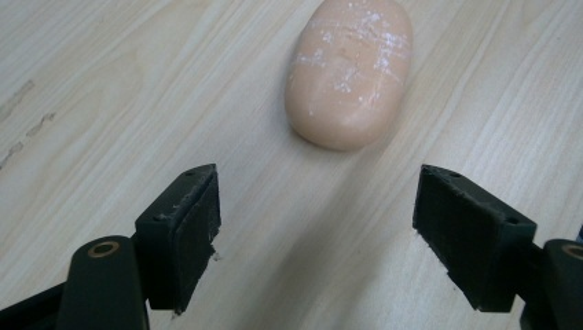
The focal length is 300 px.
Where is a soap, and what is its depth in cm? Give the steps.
Location: (351, 72)
Opposite edges: (292, 58), (404, 85)
Apparent size = sqrt((404 - 292)**2 + (85 - 58)**2) = 115 px
Actual size ~ 5.5 cm
Depth = focal length * actual size / apparent size = 300 * 5.5 / 115 = 14.3 cm
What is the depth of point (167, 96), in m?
0.170
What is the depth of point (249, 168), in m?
0.157
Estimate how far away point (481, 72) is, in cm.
16.6
